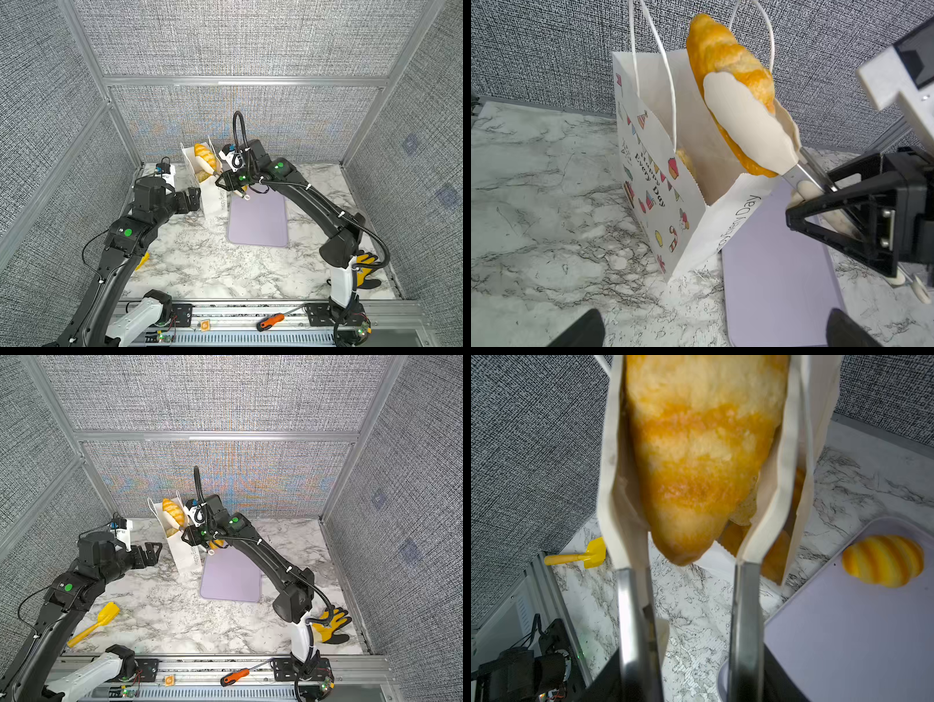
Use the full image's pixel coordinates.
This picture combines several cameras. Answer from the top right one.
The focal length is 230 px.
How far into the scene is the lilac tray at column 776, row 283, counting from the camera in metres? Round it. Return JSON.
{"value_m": 0.47}
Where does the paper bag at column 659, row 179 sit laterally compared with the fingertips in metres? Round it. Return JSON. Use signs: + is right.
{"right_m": -0.06}
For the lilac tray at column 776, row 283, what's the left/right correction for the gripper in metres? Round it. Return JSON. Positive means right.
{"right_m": 0.13}
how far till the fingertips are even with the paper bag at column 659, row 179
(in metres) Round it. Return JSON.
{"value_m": 0.19}
